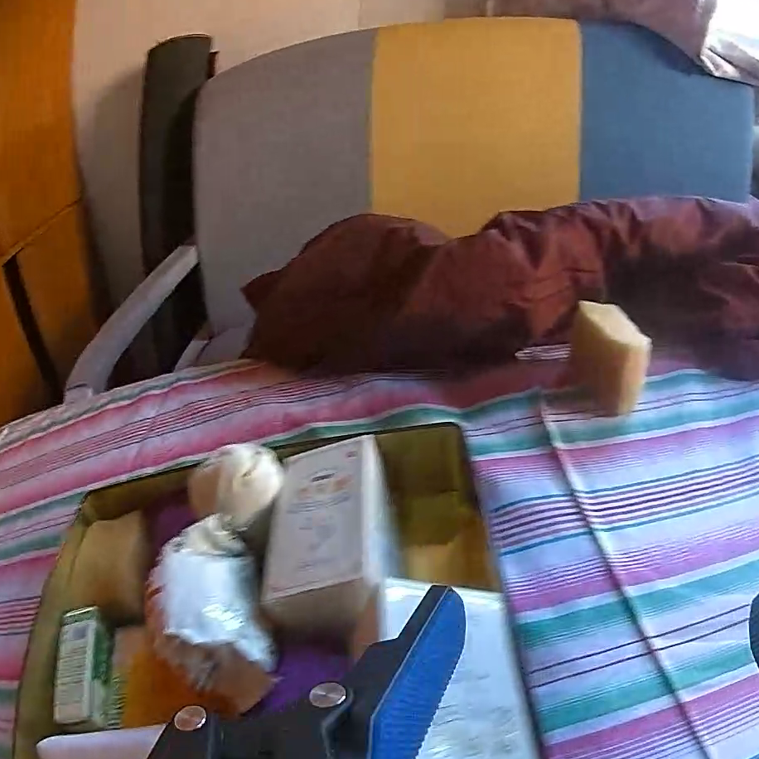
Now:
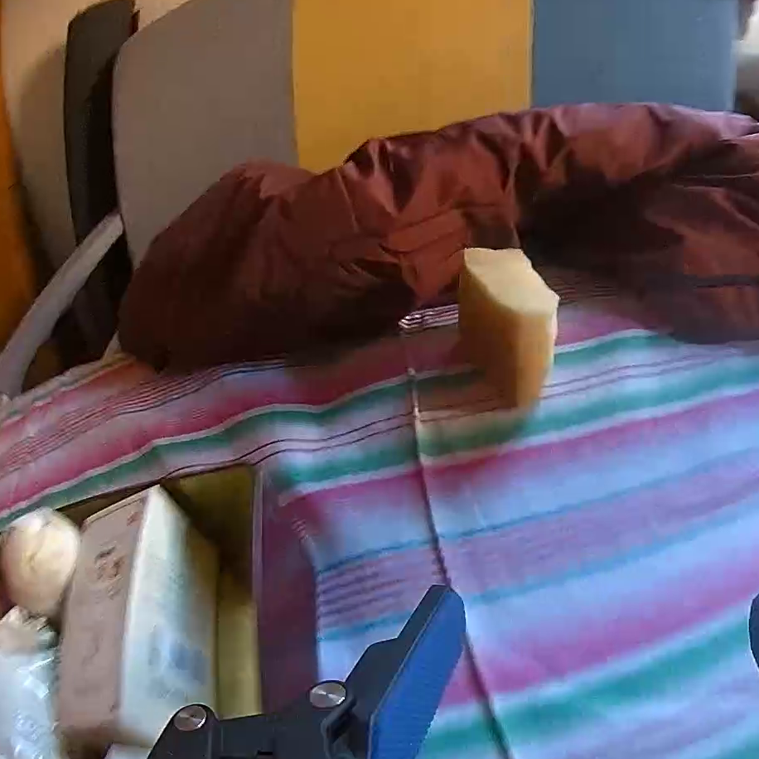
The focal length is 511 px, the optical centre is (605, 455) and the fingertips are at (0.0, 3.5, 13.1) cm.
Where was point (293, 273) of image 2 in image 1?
[450, 305]
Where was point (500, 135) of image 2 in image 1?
[597, 219]
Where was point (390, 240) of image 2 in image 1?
[526, 290]
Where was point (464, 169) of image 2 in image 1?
[573, 242]
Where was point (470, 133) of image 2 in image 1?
[575, 215]
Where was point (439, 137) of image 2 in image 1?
[553, 216]
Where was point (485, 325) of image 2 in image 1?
[598, 355]
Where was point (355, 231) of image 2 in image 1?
[503, 280]
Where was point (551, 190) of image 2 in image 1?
[630, 262]
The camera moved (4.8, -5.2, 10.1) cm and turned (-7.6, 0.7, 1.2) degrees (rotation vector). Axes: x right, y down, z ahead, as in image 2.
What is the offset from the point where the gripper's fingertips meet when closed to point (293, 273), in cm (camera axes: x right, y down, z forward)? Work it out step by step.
In image 1: (450, 305)
Lens distortion: too large to triangulate
Depth ≈ 21.7 cm
Right of the camera ≈ -16.2 cm
Down from the camera ≈ -9.5 cm
From the fingertips = (right, down, depth) − fingertips = (-16.2, -9.5, 21.7) − (0.0, 3.5, 13.1) = (-16.2, -13.0, 8.6) cm
Would closing now pinch that exact spot? no
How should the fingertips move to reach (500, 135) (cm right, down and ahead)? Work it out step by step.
In image 1: (597, 219)
Lens distortion: too large to triangulate
Depth ≈ 25.8 cm
Right of the camera ≈ -6.3 cm
Down from the camera ≈ -19.2 cm
From the fingertips = (right, down, depth) − fingertips = (-6.3, -19.2, 25.8) − (0.0, 3.5, 13.1) = (-6.3, -22.7, 12.7) cm
Would closing now pinch that exact spot? no
